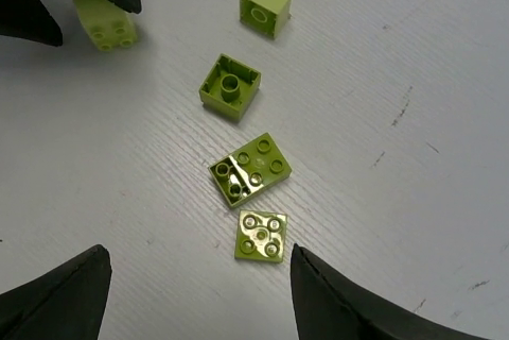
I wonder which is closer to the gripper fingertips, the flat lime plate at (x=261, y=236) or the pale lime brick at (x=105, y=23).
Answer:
The flat lime plate
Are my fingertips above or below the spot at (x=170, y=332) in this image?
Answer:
Above
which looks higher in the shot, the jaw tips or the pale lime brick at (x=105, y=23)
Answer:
The pale lime brick at (x=105, y=23)
